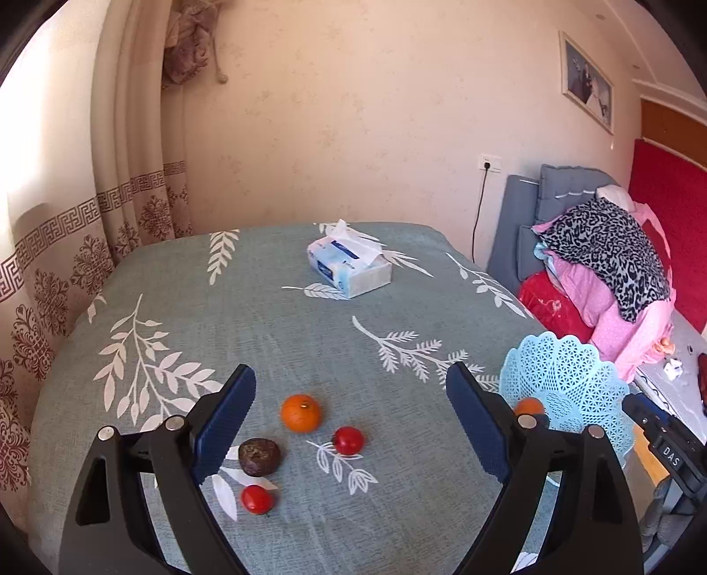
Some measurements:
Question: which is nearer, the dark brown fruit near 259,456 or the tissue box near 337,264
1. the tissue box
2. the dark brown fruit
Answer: 2

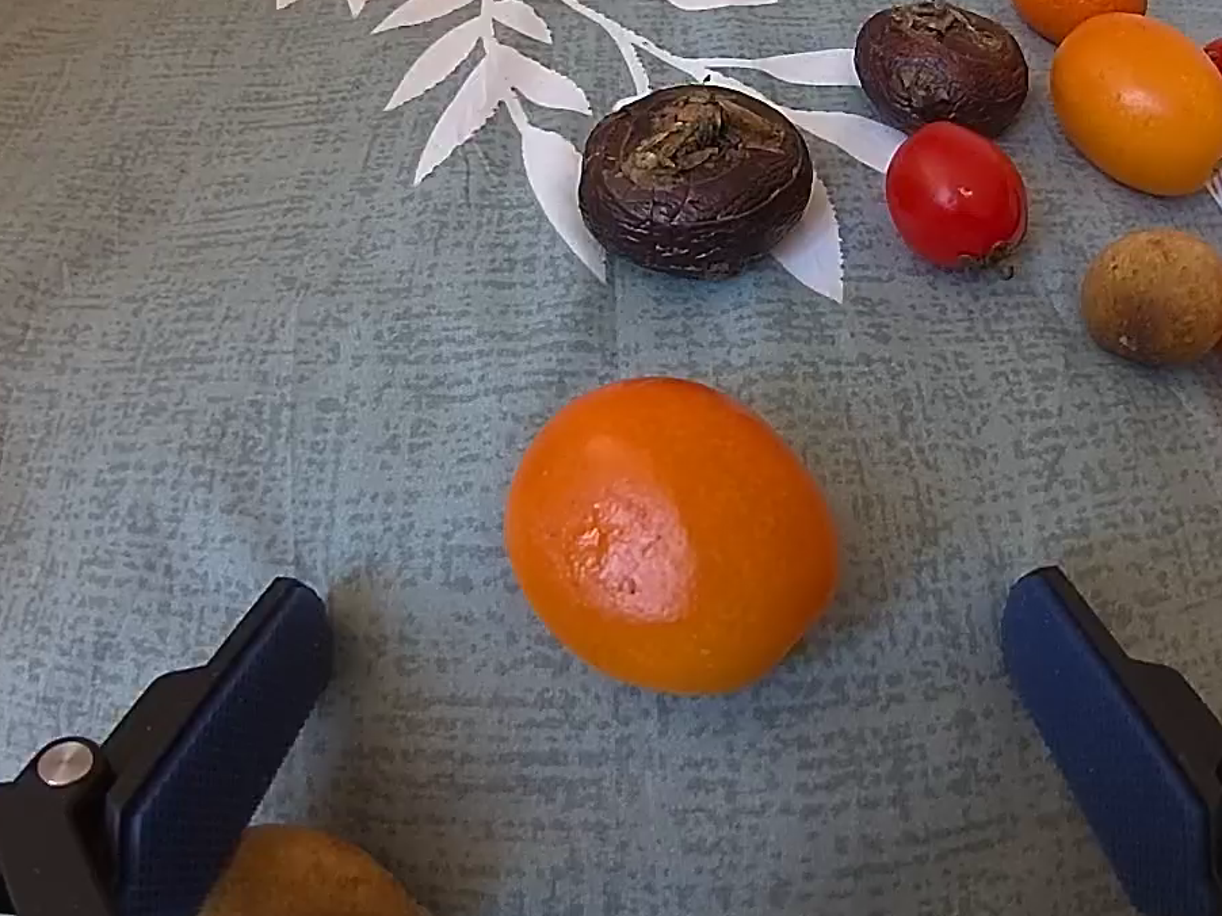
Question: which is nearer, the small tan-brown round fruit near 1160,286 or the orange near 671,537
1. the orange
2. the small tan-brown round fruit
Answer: 1

